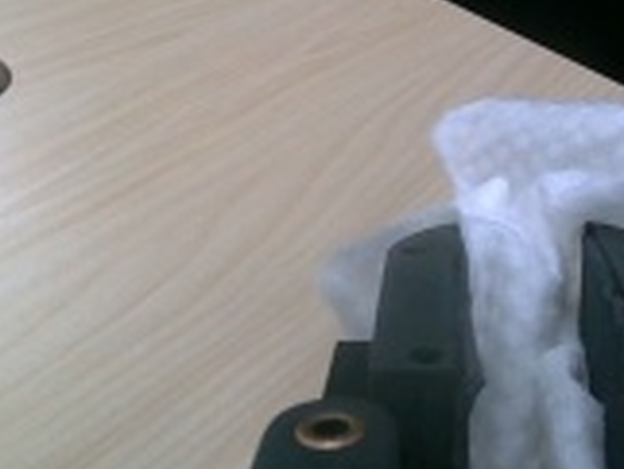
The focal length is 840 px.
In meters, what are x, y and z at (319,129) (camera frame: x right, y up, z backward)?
(0.005, 0.048, -0.388)

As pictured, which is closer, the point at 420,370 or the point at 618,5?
the point at 420,370

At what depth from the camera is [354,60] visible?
43.7 cm

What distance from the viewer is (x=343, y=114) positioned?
0.400 metres

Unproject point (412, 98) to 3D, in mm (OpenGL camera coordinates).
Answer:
(51, 67, -414)

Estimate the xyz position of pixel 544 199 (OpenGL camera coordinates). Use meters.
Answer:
(0.028, 0.004, -0.098)

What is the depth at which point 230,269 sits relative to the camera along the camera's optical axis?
1.047 feet

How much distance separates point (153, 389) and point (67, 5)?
0.251m

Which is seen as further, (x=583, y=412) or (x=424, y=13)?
(x=424, y=13)

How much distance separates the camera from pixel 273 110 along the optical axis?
397 mm

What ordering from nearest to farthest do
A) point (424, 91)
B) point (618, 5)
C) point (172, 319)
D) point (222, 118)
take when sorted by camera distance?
point (172, 319), point (222, 118), point (424, 91), point (618, 5)

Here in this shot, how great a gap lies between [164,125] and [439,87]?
0.138m

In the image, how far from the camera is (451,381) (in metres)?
0.075

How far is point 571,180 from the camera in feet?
0.319

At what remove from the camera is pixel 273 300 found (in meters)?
0.309

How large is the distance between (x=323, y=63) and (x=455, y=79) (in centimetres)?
6.8

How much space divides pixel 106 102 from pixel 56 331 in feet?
0.440

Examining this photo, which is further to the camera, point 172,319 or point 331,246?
point 331,246

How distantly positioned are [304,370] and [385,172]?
11.6cm

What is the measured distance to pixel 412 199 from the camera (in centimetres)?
35.7

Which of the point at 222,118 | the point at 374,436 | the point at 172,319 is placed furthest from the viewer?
the point at 222,118

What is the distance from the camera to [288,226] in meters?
0.339

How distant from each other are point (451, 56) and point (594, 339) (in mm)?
378
